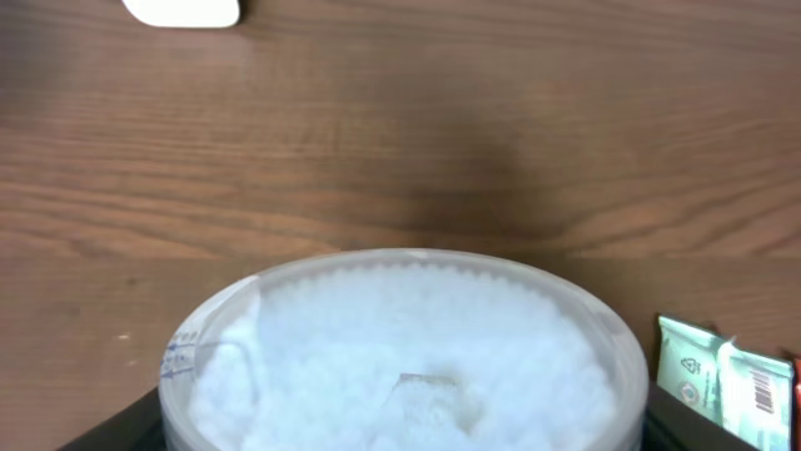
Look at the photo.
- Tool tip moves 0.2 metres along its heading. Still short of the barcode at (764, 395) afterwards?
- no
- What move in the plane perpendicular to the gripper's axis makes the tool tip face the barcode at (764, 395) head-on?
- right by 0.226 metres / down by 0.128 metres
